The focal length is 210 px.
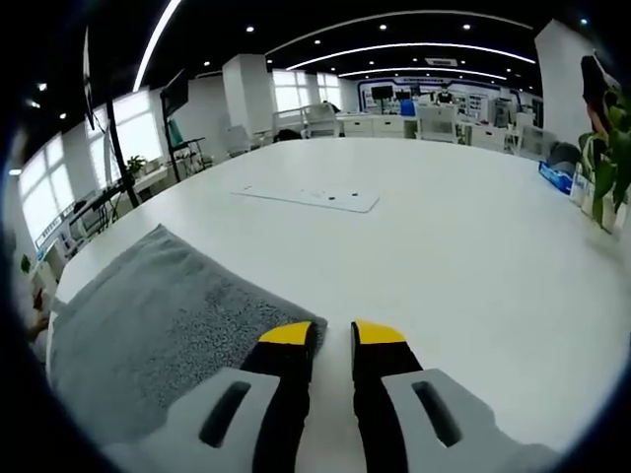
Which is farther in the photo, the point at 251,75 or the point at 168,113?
the point at 251,75

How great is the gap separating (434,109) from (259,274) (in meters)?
2.65

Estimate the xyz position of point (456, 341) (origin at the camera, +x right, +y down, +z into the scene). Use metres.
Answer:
(0.082, 0.070, 0.097)

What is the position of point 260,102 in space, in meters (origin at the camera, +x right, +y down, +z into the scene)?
(-1.391, -2.714, 3.689)

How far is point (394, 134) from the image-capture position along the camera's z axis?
7.405 ft

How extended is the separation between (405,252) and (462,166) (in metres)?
0.36

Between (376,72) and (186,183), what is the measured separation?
270.73 inches

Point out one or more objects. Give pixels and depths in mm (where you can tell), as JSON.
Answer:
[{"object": "towel", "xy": [157, 324]}, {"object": "table", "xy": [463, 267], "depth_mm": 149}, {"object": "flat white panel", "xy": [308, 199], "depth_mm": 307}]

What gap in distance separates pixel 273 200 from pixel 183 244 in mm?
158

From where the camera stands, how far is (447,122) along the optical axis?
1904mm

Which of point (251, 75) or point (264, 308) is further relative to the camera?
point (251, 75)

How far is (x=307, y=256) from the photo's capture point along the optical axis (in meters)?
0.19

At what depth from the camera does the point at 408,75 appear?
4.64 metres

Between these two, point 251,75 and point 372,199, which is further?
point 251,75

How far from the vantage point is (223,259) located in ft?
0.67

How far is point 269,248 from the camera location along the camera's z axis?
0.693ft

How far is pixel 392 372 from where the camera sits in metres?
0.06

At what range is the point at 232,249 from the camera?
0.22 m
